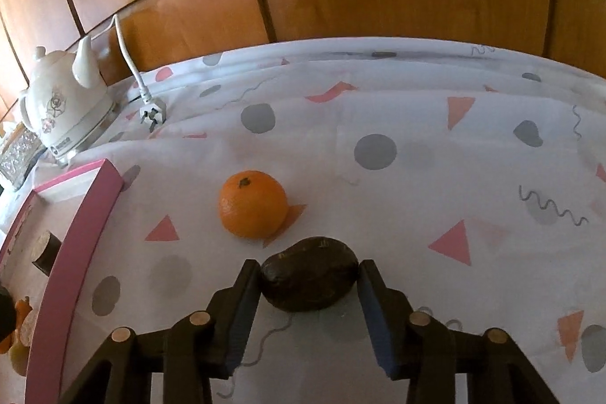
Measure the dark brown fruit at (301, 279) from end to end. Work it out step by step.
Real size: about 4.1 cm
Edge pixels: (266, 298), (353, 253)
Apparent size = sqrt((353 - 266)^2 + (298 - 253)^2) = 98 px
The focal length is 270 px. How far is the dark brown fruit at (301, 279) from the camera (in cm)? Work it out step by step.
Distance from the camera = focal length * real size / apparent size = 270 * 4.1 / 98 = 11.3 cm
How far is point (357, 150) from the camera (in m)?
0.19
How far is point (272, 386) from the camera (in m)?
0.10
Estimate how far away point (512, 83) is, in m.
0.22
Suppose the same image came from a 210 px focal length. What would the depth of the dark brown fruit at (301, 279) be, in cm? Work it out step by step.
Distance from the camera = focal length * real size / apparent size = 210 * 4.1 / 98 = 8.8 cm
